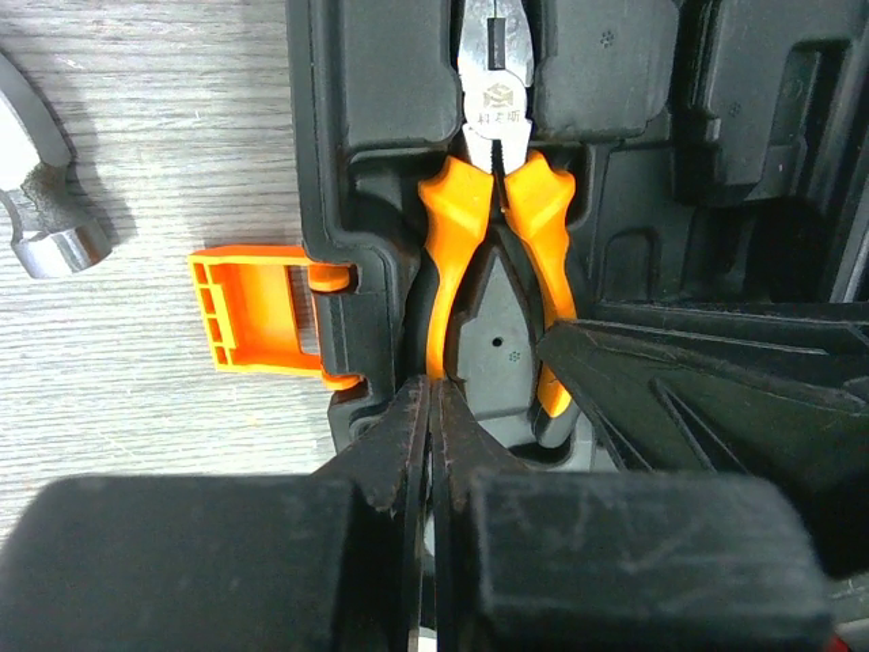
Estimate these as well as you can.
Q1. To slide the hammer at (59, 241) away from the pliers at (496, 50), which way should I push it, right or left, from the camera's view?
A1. Left

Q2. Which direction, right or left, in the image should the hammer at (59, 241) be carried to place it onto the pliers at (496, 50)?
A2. Right

